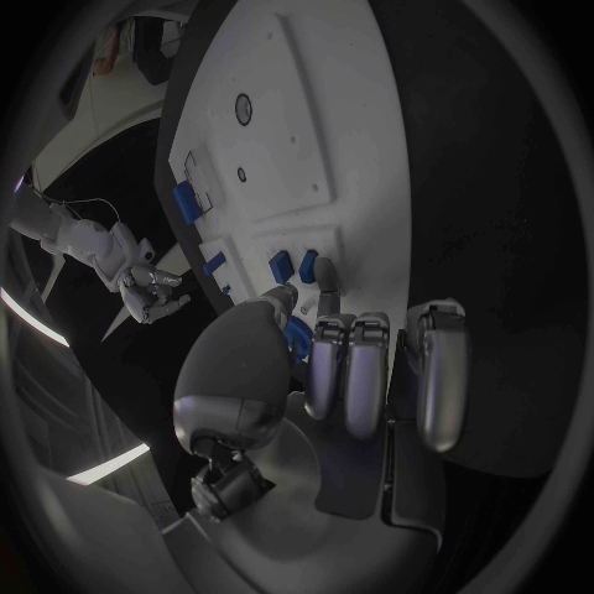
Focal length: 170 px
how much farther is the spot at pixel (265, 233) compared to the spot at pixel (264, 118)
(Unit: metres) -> 0.082
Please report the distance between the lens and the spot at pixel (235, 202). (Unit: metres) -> 0.183
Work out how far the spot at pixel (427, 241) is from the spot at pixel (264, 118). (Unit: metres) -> 0.133
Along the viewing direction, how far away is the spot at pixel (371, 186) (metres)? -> 0.090
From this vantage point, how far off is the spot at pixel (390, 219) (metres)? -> 0.094
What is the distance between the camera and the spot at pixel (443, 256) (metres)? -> 0.085
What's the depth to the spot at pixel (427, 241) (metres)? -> 0.089
